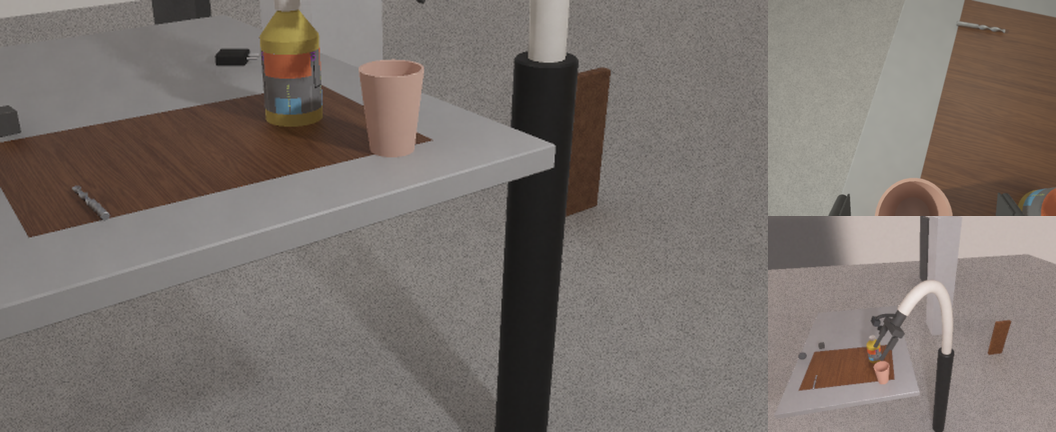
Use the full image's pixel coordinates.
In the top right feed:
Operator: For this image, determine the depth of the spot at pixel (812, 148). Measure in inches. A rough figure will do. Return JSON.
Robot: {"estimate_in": 41}
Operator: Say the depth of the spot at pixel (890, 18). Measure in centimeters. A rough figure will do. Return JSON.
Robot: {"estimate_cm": 134}
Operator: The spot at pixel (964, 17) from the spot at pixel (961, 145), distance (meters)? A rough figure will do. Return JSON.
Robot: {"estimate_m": 0.23}
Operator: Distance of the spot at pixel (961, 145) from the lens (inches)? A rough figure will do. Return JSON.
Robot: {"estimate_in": 13}
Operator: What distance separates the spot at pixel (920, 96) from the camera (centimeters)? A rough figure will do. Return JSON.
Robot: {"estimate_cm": 36}
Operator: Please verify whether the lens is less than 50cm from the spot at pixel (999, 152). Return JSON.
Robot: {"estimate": true}
